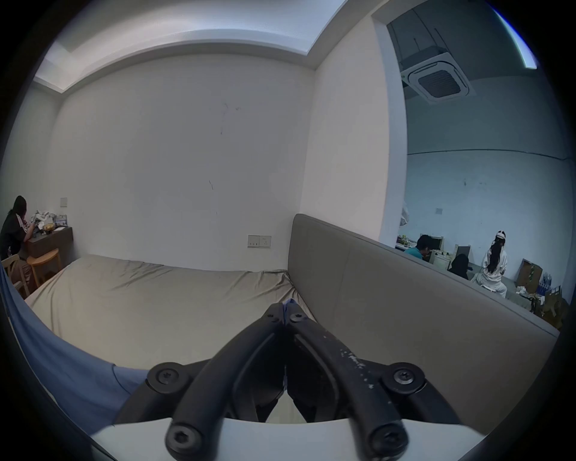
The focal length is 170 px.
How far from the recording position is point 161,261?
1.095 m

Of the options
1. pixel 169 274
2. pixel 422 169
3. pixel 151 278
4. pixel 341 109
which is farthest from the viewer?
pixel 422 169

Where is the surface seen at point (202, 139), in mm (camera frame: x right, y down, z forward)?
(-614, -658, 1009)

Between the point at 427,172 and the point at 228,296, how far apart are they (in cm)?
511.4

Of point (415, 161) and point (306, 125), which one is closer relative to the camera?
point (306, 125)

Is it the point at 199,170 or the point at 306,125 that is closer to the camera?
the point at 199,170

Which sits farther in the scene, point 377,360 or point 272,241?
point 272,241

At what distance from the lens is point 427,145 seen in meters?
3.151

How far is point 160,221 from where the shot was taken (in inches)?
40.96

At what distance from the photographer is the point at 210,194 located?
111.4 centimetres

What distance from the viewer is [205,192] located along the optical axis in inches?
43.37

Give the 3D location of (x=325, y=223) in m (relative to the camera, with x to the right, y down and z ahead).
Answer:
(0.186, -0.037, 0.839)

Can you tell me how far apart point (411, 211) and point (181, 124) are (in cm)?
514.5

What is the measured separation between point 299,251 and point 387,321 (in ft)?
2.480

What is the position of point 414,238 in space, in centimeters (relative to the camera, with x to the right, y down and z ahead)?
(339.9, 19.1, 375.6)

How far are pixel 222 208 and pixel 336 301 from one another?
3.155 feet

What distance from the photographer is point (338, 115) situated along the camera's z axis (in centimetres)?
79.6

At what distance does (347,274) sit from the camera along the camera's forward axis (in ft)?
1.905

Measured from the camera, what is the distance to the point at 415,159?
143.77 inches

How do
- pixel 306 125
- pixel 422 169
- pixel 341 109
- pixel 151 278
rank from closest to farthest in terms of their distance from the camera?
pixel 341 109 < pixel 151 278 < pixel 306 125 < pixel 422 169

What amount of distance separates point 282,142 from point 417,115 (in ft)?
15.675

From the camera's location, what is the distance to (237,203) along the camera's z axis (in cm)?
118.4

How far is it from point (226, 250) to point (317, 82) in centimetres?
156.7
